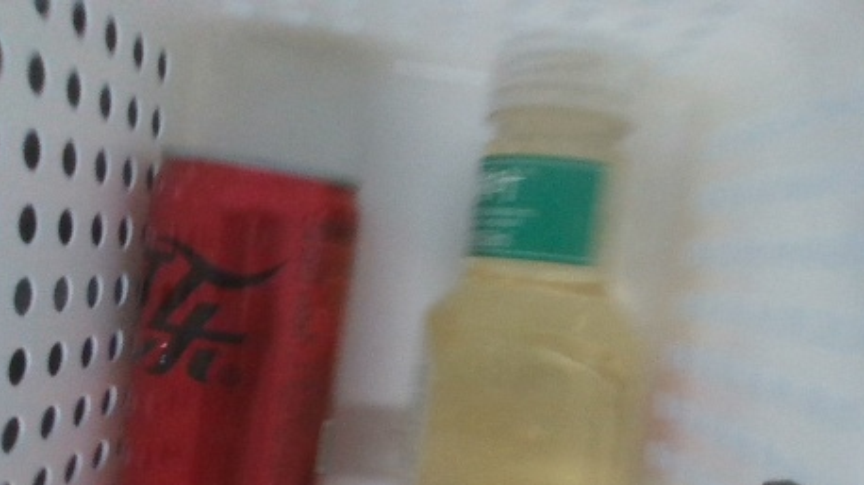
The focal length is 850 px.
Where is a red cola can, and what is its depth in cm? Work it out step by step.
Location: (232, 404)
Opposite edges: (133, 408), (320, 432)
Apparent size = √((320 - 133)² + (432 - 408)²) = 189 px
Actual size ≈ 5.2 cm
Distance from the camera = focal length · actual size / apparent size = 850 · 5.2 / 189 = 23.4 cm
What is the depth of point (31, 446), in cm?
20.5
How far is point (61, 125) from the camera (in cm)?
20.0
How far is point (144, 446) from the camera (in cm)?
23.8
